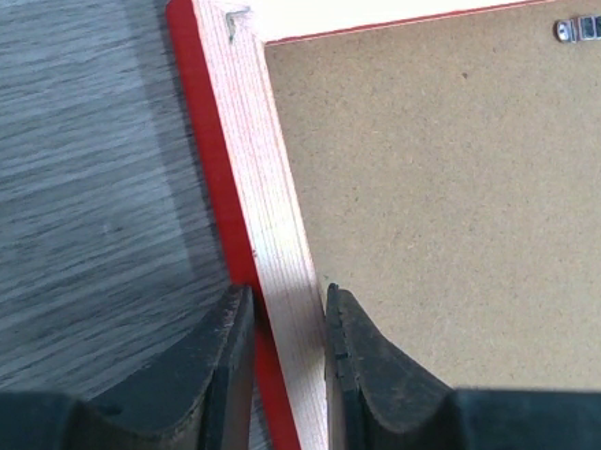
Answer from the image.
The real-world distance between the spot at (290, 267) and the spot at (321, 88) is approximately 1.9 inches.
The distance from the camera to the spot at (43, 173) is 5.3 inches.
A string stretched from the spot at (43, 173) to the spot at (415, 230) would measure 3.9 inches.
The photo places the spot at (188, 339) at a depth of 4.2 inches.
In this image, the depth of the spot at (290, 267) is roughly 5.7 inches.
